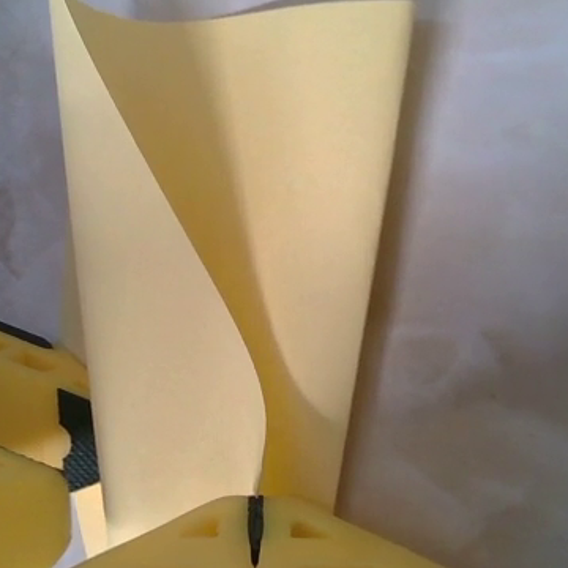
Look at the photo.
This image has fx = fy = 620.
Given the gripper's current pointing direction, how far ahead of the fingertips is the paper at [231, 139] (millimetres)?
approximately 32 mm
